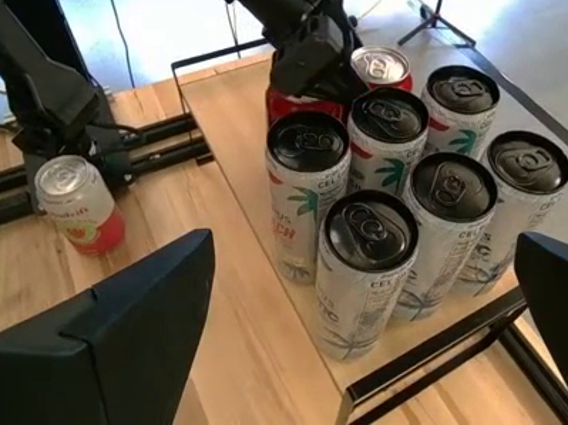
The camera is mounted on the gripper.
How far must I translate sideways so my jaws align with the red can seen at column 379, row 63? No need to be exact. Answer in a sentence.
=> Seen from the wrist camera, the red can seen at column 379, row 63 is offset from the fingertips by 0.03 meters right.
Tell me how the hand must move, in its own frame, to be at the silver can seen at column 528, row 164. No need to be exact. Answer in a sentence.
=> In the gripper frame, the offset from the fingertips to the silver can seen at column 528, row 164 is 0.12 meters right, 0.05 meters down and 0.19 meters forward.
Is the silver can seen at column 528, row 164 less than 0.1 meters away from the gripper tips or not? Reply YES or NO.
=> NO
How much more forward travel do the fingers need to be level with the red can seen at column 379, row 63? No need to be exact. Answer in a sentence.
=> Along the gripper's pointing direction, the red can seen at column 379, row 63 lies ahead of the fingertips by 0.32 meters.
